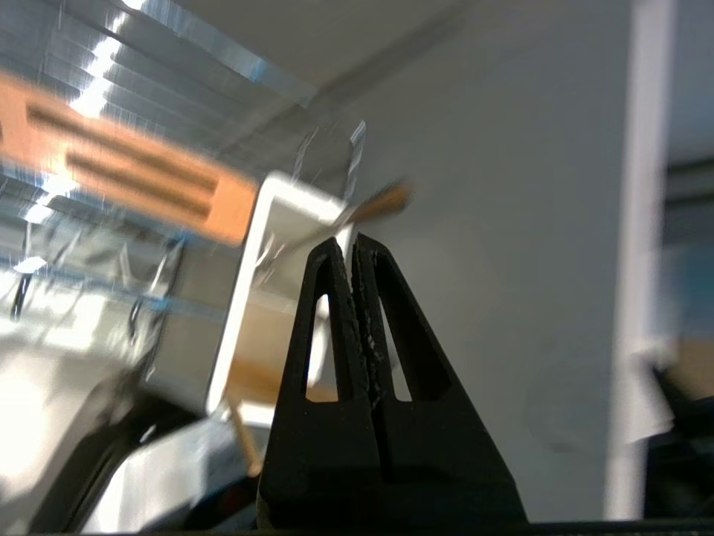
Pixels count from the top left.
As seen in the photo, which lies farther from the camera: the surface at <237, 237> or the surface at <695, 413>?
surface at <695, 413>
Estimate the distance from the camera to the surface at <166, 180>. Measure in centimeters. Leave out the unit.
28.1
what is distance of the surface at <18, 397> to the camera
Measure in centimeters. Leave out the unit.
73.5
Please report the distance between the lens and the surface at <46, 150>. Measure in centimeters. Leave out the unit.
24.8
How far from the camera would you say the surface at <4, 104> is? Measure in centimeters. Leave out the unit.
23.9
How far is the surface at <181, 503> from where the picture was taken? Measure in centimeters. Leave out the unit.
63.4
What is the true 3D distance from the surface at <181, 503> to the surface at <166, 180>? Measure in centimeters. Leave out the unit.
53.0
